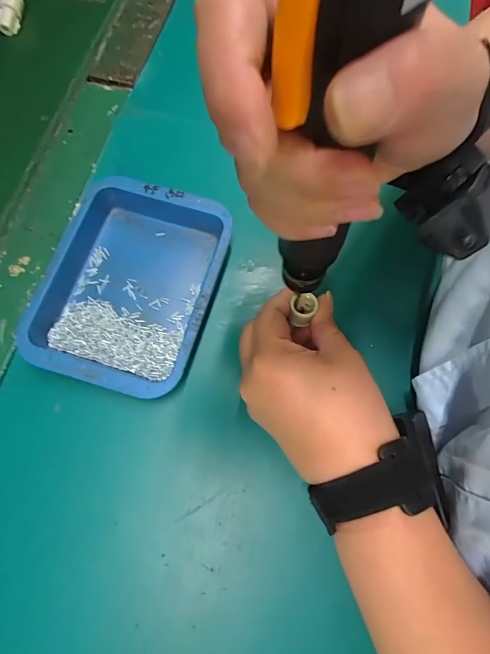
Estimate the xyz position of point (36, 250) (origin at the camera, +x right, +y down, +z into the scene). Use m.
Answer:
(-0.169, -0.062, 0.309)

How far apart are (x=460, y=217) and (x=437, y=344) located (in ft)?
0.322

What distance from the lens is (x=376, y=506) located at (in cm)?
18.9

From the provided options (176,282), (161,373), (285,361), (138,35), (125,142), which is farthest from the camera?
(138,35)

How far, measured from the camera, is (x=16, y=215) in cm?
32.4

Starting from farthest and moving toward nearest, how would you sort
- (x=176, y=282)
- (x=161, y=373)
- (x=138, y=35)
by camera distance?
1. (x=138, y=35)
2. (x=176, y=282)
3. (x=161, y=373)

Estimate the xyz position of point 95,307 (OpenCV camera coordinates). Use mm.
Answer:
(-114, -15, 290)

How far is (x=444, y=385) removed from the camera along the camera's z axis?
0.243m

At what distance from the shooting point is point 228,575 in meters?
0.517

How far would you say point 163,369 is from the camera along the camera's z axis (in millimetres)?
271

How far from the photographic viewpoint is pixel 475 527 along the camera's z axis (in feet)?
0.648

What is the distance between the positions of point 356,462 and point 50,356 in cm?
20.6

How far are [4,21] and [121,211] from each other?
0.268 metres

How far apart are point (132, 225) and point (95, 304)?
7.4cm

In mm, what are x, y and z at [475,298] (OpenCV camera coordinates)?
(137, -17, 226)

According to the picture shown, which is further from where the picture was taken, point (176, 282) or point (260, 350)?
point (176, 282)

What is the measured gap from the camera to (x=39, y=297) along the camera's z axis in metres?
0.275

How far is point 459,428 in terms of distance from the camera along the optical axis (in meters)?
0.238

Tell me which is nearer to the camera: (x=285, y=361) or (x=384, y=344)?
(x=285, y=361)

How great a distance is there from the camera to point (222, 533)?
54.4cm

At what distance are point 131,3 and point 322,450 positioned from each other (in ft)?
1.562

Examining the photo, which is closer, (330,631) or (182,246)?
(182,246)

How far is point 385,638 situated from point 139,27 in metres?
0.529
